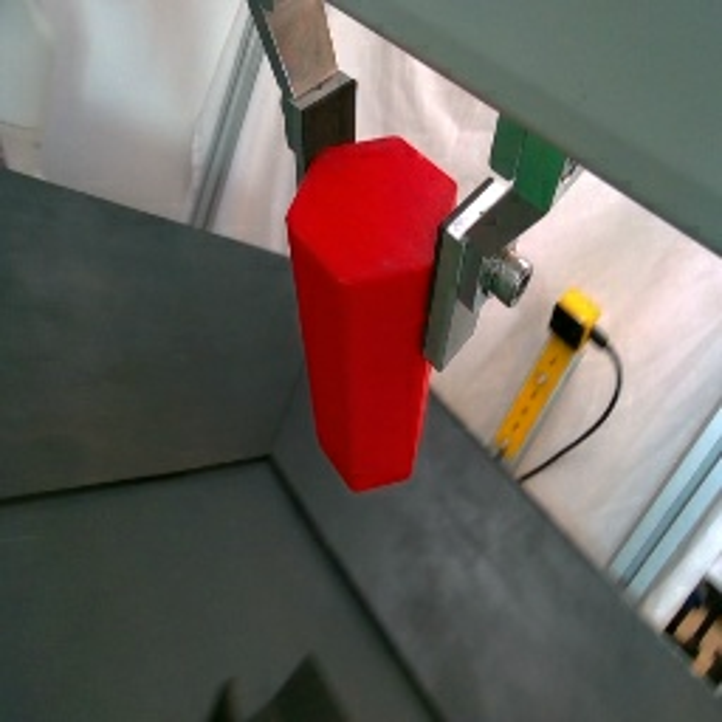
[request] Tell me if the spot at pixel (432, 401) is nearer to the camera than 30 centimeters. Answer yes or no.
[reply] No.
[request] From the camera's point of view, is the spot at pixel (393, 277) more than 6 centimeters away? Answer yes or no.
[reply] Yes.
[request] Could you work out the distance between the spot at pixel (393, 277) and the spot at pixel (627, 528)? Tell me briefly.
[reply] Around 55.8 centimeters.
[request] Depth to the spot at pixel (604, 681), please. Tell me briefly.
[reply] About 42.3 centimeters.
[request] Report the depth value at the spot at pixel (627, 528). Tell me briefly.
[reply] 53.4 centimeters.
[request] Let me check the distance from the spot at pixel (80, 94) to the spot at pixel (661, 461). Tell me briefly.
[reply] Close to 103.7 centimeters.
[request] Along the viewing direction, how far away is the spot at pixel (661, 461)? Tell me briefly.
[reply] Estimated at 51.7 centimeters.
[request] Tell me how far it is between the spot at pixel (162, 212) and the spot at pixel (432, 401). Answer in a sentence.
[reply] That's roughly 75.9 centimeters.
